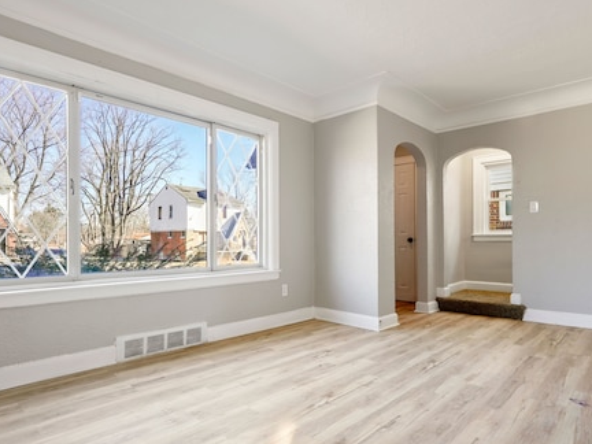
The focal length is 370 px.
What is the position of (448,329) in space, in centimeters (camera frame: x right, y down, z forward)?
(157, 112, 402)

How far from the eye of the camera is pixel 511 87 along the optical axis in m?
4.14

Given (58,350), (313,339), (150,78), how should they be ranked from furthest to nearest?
(313,339), (150,78), (58,350)

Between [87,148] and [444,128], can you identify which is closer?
[87,148]

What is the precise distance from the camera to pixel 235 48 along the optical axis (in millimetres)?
3099

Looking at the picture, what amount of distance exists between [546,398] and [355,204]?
231 cm

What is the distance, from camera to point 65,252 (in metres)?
2.58

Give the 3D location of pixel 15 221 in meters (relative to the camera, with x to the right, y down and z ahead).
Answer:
(-1.87, -0.01, 2.35)

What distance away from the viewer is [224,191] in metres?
3.70

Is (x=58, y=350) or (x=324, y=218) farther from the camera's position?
(x=324, y=218)

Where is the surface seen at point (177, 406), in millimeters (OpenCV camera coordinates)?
(-678, 1043, 2073)

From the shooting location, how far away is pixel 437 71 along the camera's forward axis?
371 cm

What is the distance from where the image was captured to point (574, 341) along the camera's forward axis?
3.61 m

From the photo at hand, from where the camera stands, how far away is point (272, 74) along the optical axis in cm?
364

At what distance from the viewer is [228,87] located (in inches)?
140

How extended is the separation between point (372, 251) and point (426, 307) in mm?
1466

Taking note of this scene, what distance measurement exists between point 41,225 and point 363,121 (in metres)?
3.14

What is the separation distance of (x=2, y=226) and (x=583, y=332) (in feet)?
17.0

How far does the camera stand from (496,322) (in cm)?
436

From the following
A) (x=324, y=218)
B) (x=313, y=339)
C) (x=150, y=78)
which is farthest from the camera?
(x=324, y=218)

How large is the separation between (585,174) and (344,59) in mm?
2929

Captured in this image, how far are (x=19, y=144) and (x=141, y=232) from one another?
106 cm

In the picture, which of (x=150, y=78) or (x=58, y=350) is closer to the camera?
(x=58, y=350)
